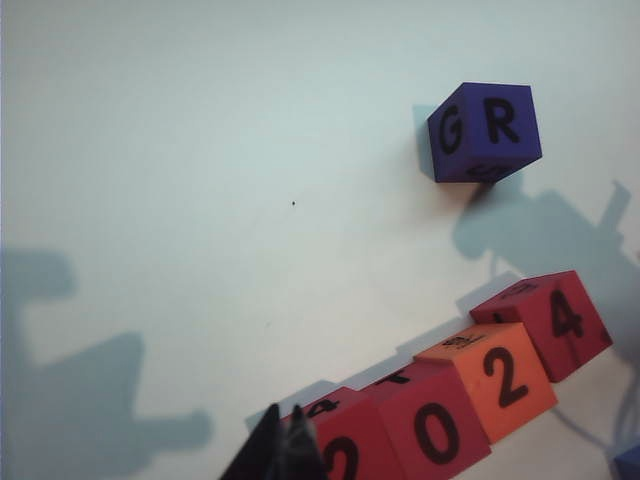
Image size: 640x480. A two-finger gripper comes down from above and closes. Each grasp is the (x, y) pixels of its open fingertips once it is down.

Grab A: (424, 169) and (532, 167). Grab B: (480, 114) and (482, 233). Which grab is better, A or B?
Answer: A

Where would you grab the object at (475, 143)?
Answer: [[421, 109], [526, 170]]

